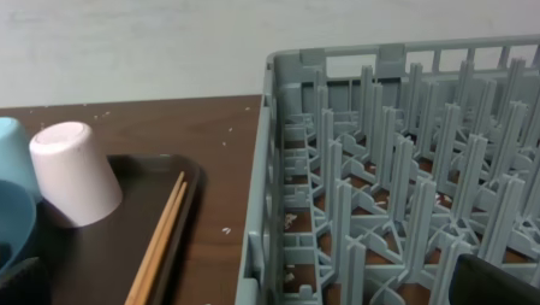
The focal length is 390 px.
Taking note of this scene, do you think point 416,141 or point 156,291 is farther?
point 416,141

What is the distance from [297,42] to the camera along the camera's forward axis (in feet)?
1.858

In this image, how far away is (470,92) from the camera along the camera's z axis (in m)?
0.437

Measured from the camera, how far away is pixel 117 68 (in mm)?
598

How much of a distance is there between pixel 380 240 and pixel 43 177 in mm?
297

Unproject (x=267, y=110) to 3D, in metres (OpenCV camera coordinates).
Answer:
(-0.002, -0.035, 0.322)

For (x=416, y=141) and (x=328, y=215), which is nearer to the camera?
(x=328, y=215)

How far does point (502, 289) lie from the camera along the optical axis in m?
0.076

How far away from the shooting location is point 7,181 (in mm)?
348

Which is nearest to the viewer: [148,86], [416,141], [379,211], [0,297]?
[0,297]

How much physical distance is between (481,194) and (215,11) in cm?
40.8

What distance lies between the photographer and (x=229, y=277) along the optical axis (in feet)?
1.009

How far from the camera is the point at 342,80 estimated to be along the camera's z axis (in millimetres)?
473

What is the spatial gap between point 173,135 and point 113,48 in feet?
0.613

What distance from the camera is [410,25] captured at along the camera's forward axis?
54.7 cm

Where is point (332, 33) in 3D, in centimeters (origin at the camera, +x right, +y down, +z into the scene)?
(8.8, -17.0, 55.7)

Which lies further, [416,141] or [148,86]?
[148,86]

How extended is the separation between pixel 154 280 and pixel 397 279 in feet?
0.599

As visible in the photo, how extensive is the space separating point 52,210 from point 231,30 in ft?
1.120

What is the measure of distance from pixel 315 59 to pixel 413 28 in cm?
17.9

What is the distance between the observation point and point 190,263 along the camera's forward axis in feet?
1.059

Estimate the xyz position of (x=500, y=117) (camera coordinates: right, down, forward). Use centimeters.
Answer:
(24.9, -3.8, 43.1)

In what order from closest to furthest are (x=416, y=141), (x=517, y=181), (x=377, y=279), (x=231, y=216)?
1. (x=517, y=181)
2. (x=377, y=279)
3. (x=231, y=216)
4. (x=416, y=141)
